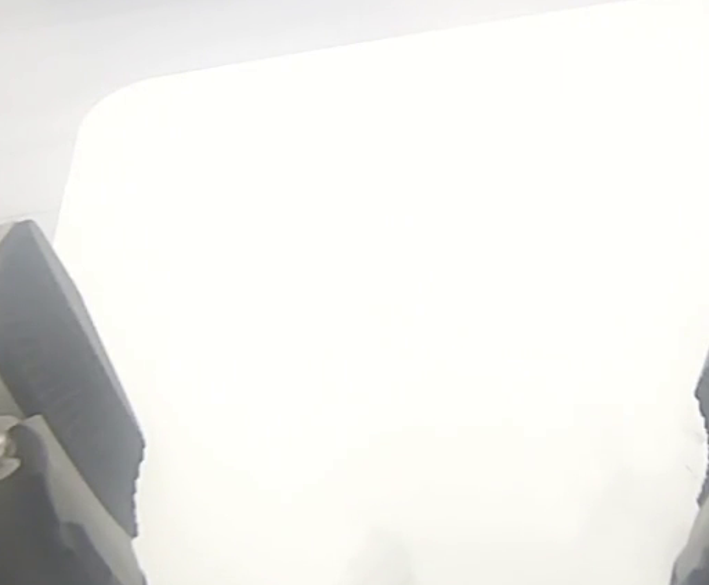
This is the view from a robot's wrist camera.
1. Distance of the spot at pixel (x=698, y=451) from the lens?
about 0.275 m
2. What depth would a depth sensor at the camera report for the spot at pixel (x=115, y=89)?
about 1.910 m
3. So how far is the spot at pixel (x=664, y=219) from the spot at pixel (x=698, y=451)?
about 0.141 m
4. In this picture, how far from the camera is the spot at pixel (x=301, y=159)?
about 0.433 m
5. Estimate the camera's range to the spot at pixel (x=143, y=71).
about 1.947 m
